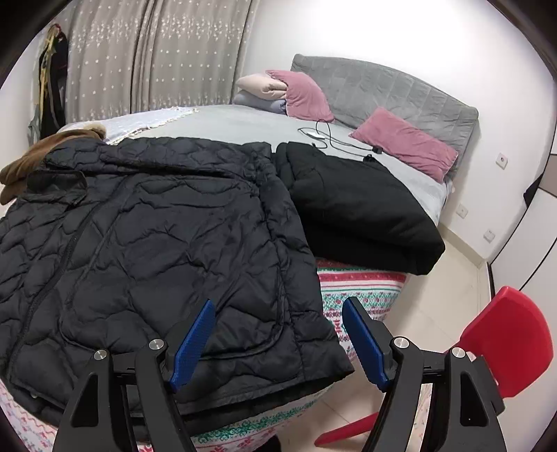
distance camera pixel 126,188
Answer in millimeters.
304 mm or so.

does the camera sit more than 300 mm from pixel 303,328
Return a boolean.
False

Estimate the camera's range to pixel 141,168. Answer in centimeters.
Maybe 34.6 cm.

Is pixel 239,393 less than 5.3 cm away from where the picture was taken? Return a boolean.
False

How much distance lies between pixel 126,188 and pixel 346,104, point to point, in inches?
~68.2 in

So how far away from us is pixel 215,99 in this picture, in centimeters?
That's 218.6 cm.

